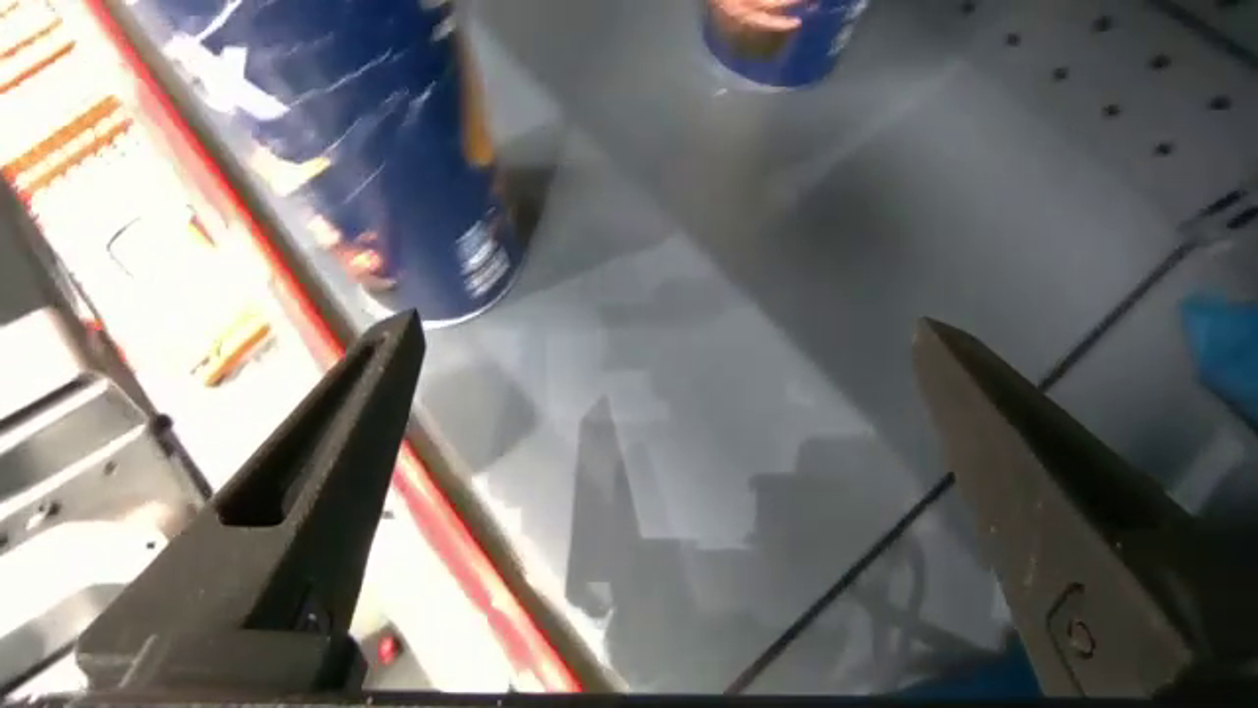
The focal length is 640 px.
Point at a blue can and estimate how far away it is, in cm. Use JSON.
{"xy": [775, 40], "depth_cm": 26.3}
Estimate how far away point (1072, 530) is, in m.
0.077
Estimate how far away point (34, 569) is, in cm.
32.2
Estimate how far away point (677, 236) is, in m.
0.262
